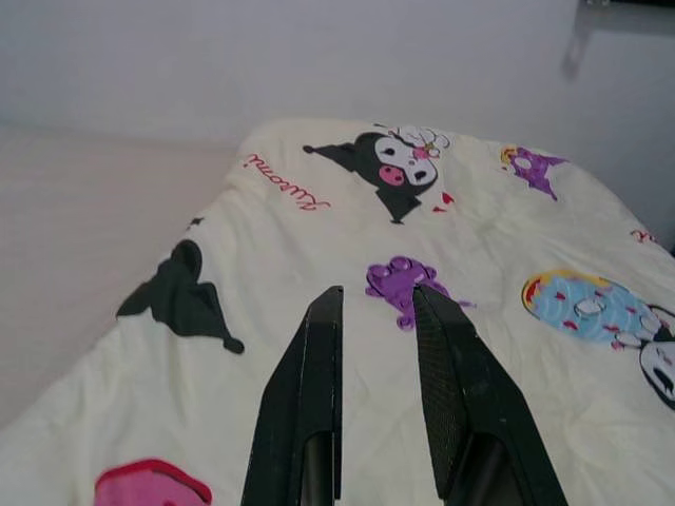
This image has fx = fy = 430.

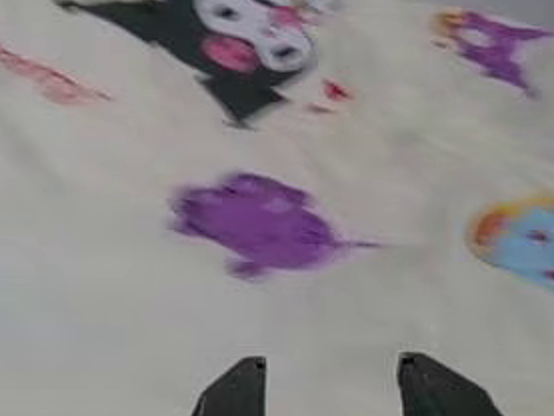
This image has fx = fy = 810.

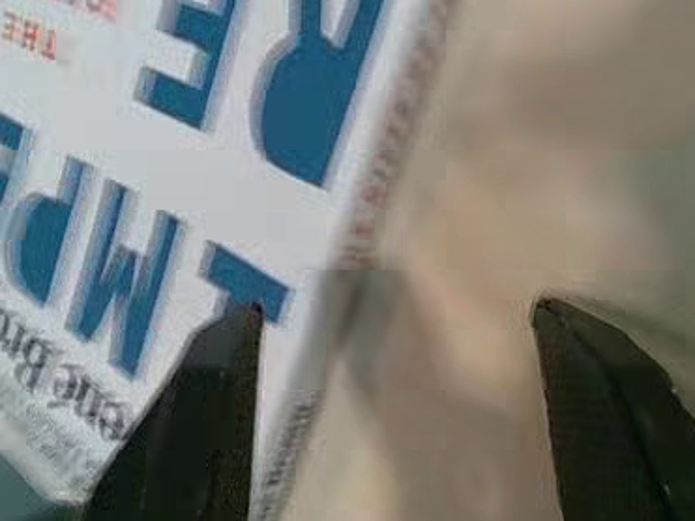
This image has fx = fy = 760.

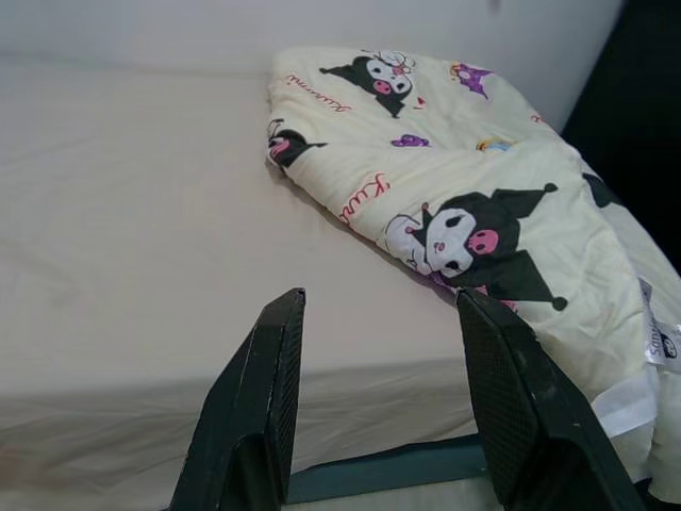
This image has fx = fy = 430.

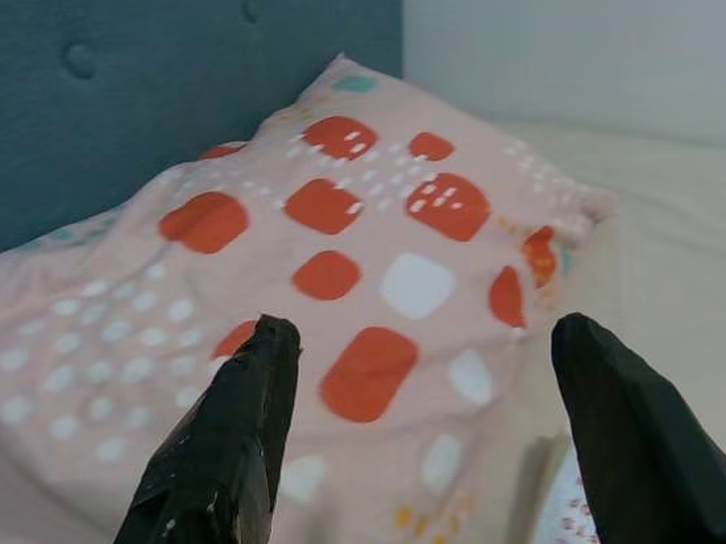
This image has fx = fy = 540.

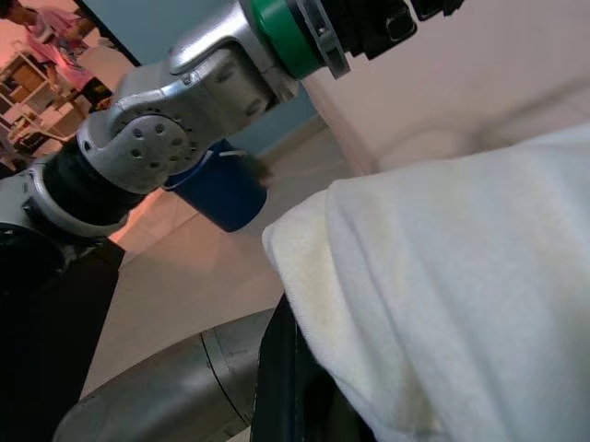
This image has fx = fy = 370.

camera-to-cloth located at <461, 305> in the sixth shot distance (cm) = 5.7
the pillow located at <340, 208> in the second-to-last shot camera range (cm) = 41.8
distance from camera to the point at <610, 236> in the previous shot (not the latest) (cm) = 66.0
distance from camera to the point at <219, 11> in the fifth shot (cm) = 51.8
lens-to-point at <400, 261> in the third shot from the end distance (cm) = 64.9
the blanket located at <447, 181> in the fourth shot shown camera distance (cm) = 63.9
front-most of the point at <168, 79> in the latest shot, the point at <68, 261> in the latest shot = point at <168, 79> in the latest shot
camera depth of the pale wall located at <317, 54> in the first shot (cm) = 78.1
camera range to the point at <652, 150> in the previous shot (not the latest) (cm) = 83.4
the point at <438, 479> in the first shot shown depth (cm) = 8.6
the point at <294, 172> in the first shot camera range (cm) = 63.3
